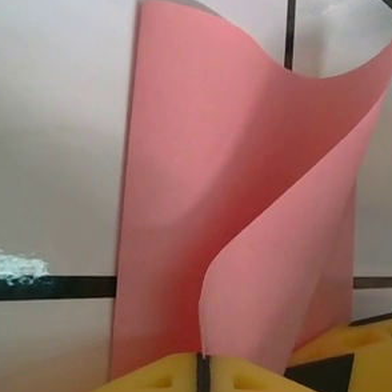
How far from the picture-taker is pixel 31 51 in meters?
0.086

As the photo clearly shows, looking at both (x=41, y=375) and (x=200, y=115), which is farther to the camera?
(x=200, y=115)

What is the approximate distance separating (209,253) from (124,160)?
29mm

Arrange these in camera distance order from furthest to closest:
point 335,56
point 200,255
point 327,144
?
1. point 335,56
2. point 327,144
3. point 200,255

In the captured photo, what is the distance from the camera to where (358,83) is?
15.1 centimetres

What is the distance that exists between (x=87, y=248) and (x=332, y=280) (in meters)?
0.085

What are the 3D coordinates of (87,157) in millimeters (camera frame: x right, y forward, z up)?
(-19, 94, 7)

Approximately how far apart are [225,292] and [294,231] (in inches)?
0.92

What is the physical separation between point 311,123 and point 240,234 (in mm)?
45

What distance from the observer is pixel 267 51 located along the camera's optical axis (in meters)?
0.133

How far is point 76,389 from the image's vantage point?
9.2 cm

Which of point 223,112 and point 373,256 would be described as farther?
point 373,256

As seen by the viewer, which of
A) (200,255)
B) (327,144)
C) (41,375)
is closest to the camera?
(41,375)

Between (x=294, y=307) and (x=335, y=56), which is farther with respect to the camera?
(x=335, y=56)

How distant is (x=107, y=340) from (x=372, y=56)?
13.4 cm

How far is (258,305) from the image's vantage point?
0.111m

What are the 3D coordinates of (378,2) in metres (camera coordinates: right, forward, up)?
(0.063, 0.182, 0.067)

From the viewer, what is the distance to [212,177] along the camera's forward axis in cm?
11.4

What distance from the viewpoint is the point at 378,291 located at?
0.180 m

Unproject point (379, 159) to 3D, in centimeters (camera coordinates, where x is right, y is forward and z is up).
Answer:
(6.3, 18.1, 1.3)

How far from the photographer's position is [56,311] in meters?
0.089

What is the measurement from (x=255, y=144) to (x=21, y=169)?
0.058m

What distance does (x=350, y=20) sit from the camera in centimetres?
16.6
